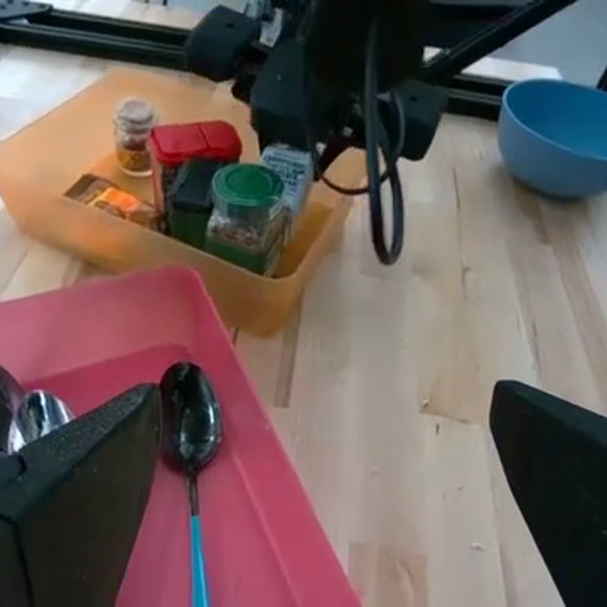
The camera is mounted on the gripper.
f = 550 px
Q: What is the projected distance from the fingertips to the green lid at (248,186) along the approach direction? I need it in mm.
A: 247 millimeters
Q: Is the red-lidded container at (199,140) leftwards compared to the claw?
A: yes
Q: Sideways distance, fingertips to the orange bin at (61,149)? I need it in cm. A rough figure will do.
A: left: 20 centimeters
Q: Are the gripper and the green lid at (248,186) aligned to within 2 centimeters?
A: no
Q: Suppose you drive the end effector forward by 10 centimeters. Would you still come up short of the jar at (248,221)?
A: yes
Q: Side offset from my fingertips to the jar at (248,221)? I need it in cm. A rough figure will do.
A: left: 3 centimeters
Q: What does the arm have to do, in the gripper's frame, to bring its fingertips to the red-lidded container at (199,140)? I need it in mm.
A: left: 70 millimeters; up: 34 millimeters; forward: 332 millimeters
